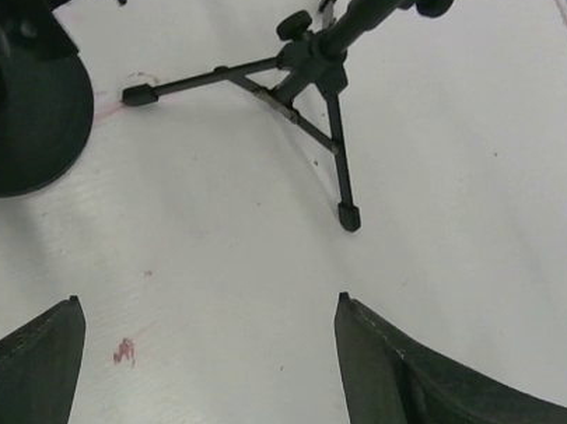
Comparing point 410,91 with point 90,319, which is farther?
point 410,91

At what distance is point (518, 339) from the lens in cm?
43.7

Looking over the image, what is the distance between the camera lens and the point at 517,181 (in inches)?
18.45

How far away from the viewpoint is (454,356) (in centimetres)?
41.2

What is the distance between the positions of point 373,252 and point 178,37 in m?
0.20

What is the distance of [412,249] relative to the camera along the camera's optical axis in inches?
16.37

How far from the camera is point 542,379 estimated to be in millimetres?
439

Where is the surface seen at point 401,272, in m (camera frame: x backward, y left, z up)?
(-0.408, -0.085, -0.044)

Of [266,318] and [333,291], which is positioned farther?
[333,291]

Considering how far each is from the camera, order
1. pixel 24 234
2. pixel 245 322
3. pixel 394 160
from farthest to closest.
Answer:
pixel 394 160 → pixel 245 322 → pixel 24 234

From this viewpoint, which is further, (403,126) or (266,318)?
(403,126)

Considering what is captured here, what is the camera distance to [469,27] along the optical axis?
48.3 centimetres

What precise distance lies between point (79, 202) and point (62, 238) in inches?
0.98

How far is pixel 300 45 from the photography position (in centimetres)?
31.5

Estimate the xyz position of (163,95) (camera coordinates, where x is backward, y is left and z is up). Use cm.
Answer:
(-34.8, 7.7, 7.4)

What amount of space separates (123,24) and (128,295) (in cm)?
18.0

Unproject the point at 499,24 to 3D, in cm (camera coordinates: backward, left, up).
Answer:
(-49.7, -18.4, 16.1)

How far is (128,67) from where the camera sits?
35.9cm

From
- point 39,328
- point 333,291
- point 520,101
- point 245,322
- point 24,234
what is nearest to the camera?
point 39,328

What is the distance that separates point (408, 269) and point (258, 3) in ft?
0.73

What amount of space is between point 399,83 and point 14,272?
0.31 metres

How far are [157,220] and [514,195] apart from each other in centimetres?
29.3

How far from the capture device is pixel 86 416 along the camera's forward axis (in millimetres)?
305
